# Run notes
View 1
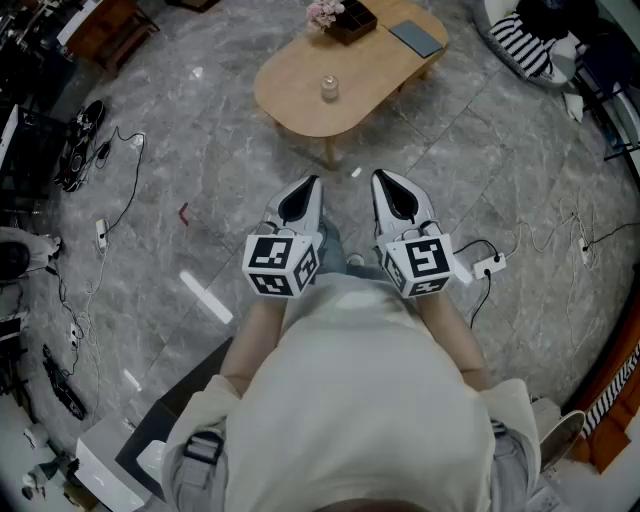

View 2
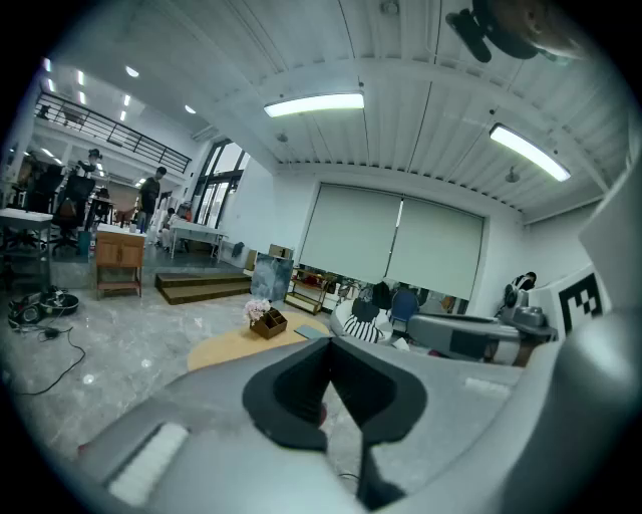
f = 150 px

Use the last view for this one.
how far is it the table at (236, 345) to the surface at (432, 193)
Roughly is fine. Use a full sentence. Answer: From the table at (236, 345) to the surface at (432, 193) it is 10ft.
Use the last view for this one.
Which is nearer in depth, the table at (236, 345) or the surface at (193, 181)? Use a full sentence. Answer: Of the table at (236, 345) and the surface at (193, 181), the shallower in depth is the table at (236, 345).
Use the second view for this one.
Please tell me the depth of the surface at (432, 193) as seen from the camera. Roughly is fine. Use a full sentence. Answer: The surface at (432, 193) lies at roughly 7ft from the camera.
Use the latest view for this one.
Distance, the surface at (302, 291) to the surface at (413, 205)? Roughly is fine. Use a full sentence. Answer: The straight-line distance between the surface at (302, 291) and the surface at (413, 205) is 8ft.
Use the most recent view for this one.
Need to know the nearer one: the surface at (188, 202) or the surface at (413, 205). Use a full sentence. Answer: The nearer to the camera, of the surface at (188, 202) and the surface at (413, 205), is the surface at (413, 205).
